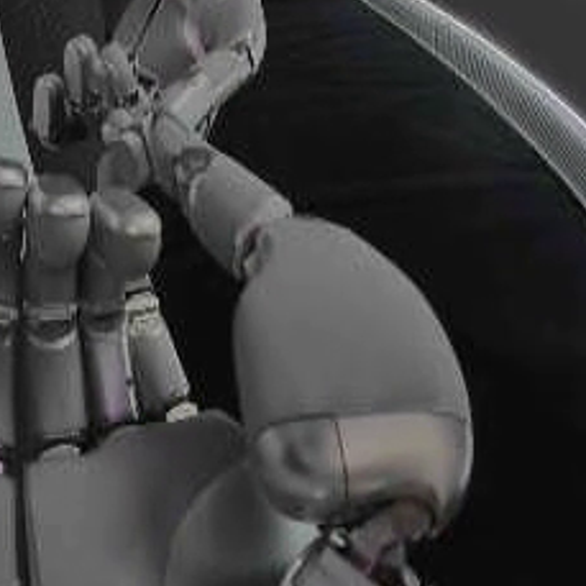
What's the camera's distance to the spot at column 436, row 147 (feet)?
Answer:
5.0 feet
Who's closer to the camera, the spot at column 385, row 218 or the spot at column 426, row 124?
Answer:
the spot at column 385, row 218
Please tell me the depth of the spot at column 293, row 42 as seen from the camera. [feet]
Answer:
6.5 feet
i need the depth for the spot at column 267, row 90
[feet]
Answer:
5.2 feet
Tell me how far into the scene the spot at column 313, row 60 sits, measured from the camera. [feet]
Answer:
6.1 feet
Please determine how far apart the spot at column 426, row 124 and the spot at column 313, row 60 are. [feet]
Answer:
2.4 feet
